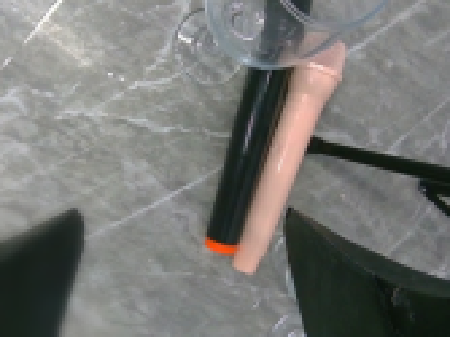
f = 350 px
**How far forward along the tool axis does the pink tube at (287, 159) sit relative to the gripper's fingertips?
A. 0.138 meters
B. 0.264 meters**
A.

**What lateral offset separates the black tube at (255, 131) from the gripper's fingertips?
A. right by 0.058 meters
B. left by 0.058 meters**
A.

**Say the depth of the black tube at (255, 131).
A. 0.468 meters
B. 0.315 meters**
B.

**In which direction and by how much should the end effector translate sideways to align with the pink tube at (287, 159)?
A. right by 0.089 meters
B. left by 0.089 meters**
A.

